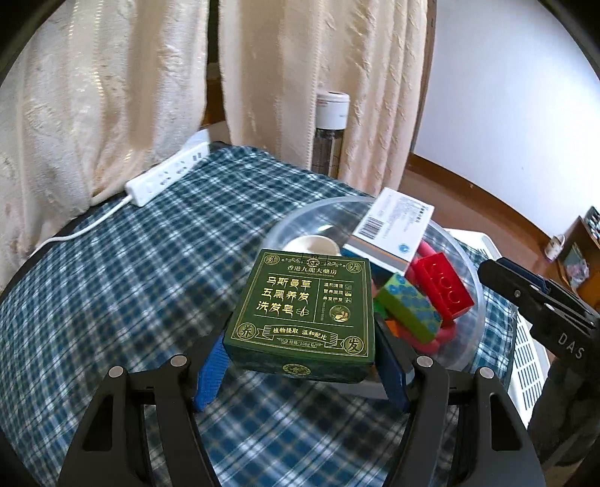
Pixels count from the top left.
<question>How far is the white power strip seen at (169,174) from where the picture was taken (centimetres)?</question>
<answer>About 34.3 centimetres.</answer>
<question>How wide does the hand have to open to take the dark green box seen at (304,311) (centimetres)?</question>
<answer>6.4 centimetres wide.</answer>
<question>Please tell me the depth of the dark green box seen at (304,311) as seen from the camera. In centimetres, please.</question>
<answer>Roughly 10.3 centimetres.</answer>
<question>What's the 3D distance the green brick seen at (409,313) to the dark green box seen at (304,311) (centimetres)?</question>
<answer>Best guess: 9.7 centimetres.</answer>
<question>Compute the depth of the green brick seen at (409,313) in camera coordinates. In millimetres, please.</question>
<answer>The camera is 156 millimetres from the green brick seen at (409,313).</answer>
